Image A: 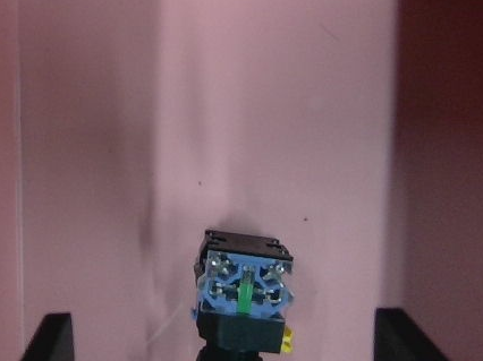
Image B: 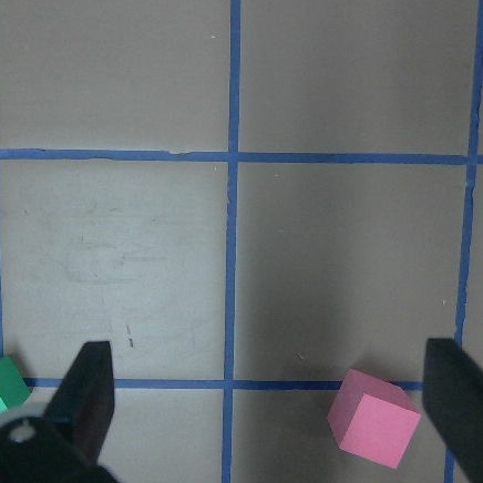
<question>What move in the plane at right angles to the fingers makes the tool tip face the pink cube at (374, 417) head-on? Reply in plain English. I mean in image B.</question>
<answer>4.5 inches right and 8.0 inches down to line up with the pink cube at (374, 417).</answer>
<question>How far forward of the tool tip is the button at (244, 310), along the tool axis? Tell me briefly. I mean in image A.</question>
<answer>Approximately 1.4 inches.</answer>
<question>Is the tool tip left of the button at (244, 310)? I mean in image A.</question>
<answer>Yes</answer>
